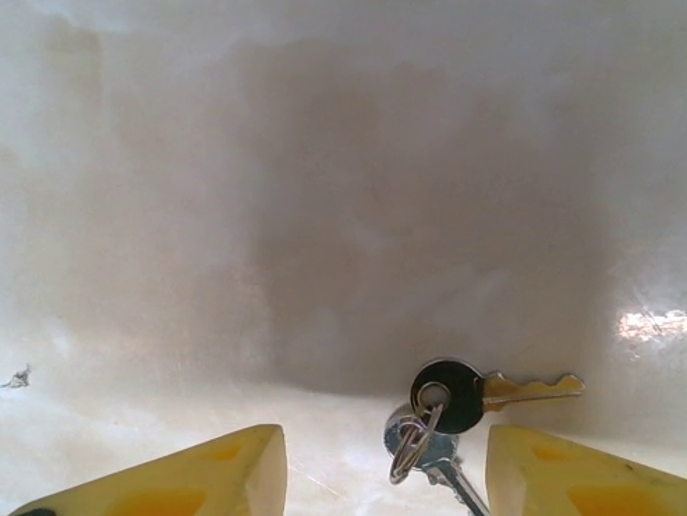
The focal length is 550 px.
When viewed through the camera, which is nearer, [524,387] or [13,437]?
[524,387]

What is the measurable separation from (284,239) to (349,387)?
0.101ft

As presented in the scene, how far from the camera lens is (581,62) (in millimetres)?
77

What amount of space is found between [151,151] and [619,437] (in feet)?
0.320

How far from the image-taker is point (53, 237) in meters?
0.108

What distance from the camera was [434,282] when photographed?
9.4cm

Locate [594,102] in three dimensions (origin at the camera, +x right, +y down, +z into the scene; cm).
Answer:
(3.7, -2.3, 7.8)

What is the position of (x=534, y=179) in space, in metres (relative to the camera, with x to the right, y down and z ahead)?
(0.030, -0.012, 0.084)

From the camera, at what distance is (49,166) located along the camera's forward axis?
10.3cm

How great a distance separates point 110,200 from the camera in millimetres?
103

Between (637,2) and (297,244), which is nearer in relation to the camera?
(637,2)

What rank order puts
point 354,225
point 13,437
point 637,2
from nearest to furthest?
point 637,2 < point 354,225 < point 13,437

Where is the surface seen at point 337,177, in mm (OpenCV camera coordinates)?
(-1, -13, 91)

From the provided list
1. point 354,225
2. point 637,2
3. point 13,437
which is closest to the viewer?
point 637,2

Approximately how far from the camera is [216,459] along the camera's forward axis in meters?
0.080

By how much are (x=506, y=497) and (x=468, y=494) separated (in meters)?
0.029

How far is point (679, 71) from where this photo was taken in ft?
0.243

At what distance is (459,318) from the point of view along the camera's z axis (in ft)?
0.312

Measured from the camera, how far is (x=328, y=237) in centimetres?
9.5

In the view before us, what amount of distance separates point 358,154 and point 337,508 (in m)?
0.074

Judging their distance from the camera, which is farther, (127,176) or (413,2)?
(127,176)

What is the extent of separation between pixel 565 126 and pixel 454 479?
69mm

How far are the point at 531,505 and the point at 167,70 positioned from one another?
8.5cm
